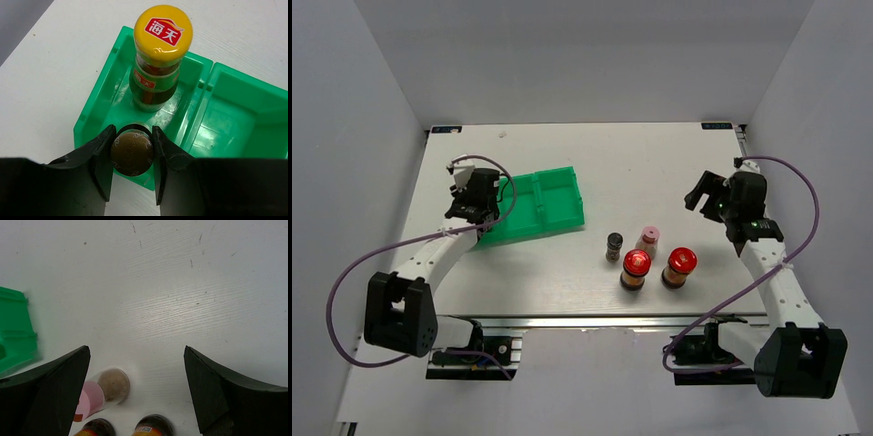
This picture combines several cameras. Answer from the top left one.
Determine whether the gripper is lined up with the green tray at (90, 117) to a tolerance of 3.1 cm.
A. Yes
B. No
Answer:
B. No
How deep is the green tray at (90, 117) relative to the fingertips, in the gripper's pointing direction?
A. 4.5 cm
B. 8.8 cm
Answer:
A. 4.5 cm
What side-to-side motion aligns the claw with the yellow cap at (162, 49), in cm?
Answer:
Right: 1.7 cm.
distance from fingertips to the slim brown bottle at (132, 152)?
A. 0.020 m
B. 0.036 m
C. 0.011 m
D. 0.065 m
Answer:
B. 0.036 m
